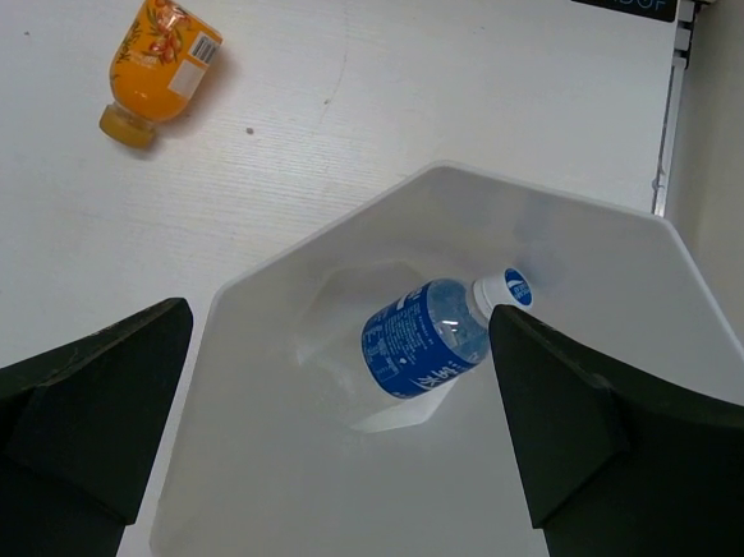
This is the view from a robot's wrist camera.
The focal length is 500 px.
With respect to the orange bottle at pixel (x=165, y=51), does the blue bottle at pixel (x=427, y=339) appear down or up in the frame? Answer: Down
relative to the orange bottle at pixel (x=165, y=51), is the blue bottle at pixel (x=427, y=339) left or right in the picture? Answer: Right
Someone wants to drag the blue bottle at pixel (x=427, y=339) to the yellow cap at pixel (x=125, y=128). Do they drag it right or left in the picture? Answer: Left
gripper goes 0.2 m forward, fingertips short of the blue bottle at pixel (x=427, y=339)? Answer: No
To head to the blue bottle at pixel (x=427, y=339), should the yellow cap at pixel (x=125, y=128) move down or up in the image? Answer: Down
